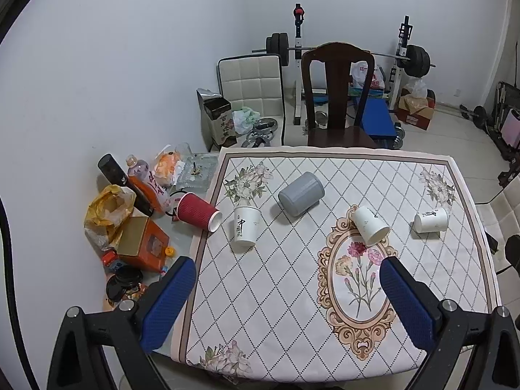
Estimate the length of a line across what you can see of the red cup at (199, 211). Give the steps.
Actual size ~ 7.0 cm
Edge pixels: (193, 225), (205, 201)
Size in the image = sqrt((205 - 193)**2 + (225 - 201)**2) = 27 px
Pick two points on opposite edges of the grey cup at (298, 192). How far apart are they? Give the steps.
Actual size ~ 8.1 cm
Edge pixels: (291, 182), (310, 207)
Size in the image = sqrt((310 - 291)**2 + (207 - 182)**2) = 31 px
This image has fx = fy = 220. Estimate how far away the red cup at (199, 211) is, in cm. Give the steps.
Distance from the camera = focal length * actual size / size in the image = 220 * 7.0 / 27 = 57.0 cm
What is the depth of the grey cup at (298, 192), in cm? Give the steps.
Distance from the camera = focal length * actual size / size in the image = 220 * 8.1 / 31 = 57.5 cm
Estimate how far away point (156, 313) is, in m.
0.071
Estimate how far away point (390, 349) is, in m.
0.366
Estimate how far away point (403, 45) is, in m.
1.518
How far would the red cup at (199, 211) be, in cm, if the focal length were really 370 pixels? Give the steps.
Distance from the camera = focal length * actual size / size in the image = 370 * 7.0 / 27 = 95.9 cm
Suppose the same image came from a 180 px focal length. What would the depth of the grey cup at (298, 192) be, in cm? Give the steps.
Distance from the camera = focal length * actual size / size in the image = 180 * 8.1 / 31 = 47.0 cm
